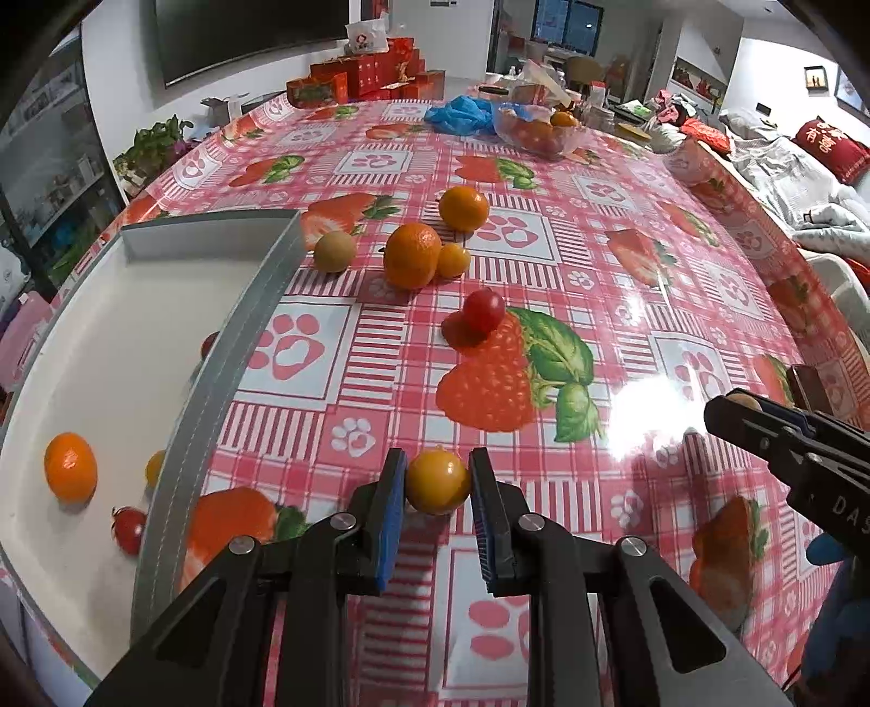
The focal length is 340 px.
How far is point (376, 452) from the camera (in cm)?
14.0
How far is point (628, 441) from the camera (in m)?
0.15
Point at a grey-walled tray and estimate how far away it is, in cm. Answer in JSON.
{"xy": [255, 321], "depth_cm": 16.0}
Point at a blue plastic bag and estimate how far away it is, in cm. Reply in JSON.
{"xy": [460, 113], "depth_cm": 35.4}
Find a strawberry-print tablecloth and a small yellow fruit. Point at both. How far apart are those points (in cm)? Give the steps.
Strawberry-print tablecloth: at (598, 283), depth ≈ 21.0 cm
Small yellow fruit: at (452, 260), depth ≈ 19.1 cm
Difference in the image plane ≈ 10.3 cm
Depth difference = 21.0 - 19.1 = 1.9 cm
Straight-line distance = sqrt(difference in the image plane^2 + depth difference^2) = sqrt(10.3^2 + 1.9^2) = 10.5 cm
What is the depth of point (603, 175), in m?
0.33
